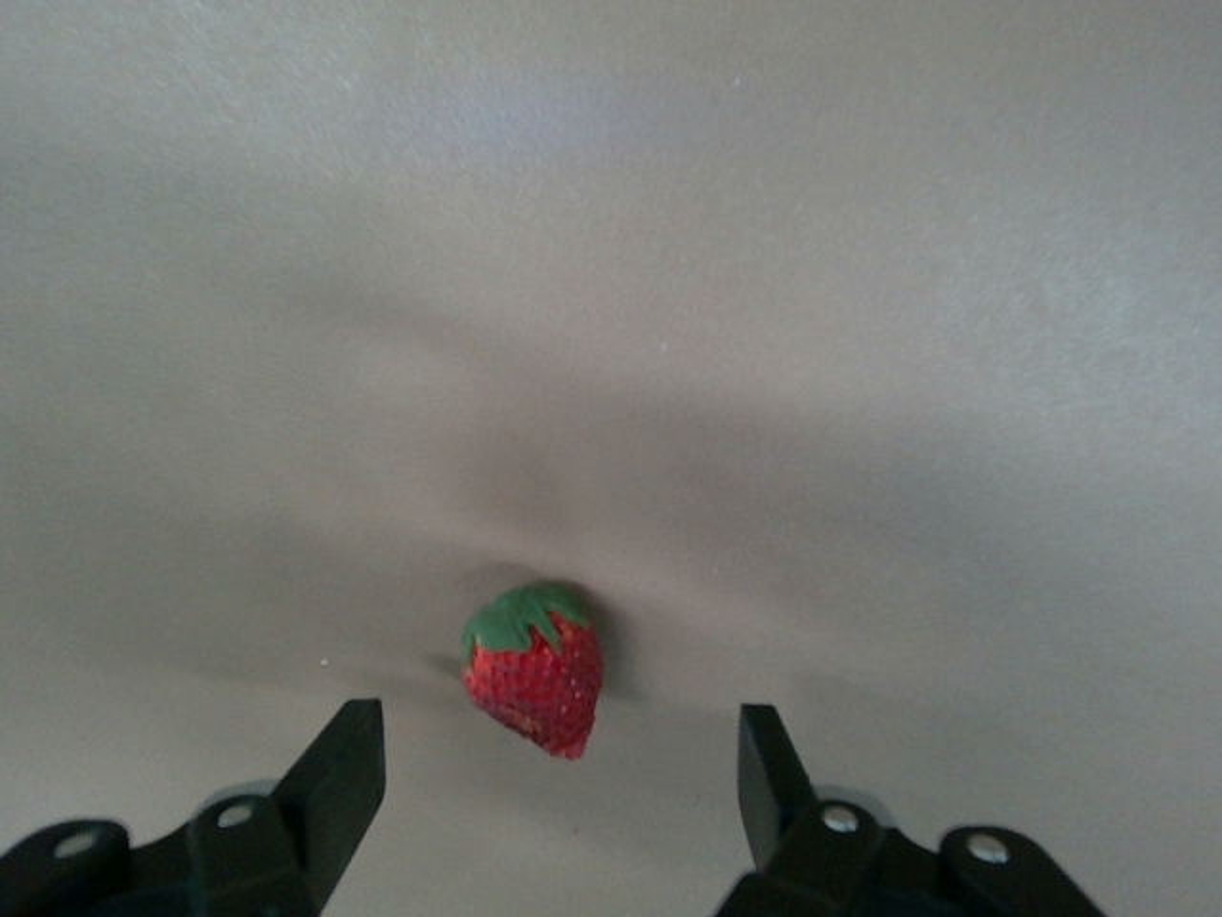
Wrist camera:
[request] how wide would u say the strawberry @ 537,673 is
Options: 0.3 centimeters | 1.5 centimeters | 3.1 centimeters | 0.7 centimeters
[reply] 3.1 centimeters
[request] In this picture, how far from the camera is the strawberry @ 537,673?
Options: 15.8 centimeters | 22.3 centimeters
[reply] 15.8 centimeters
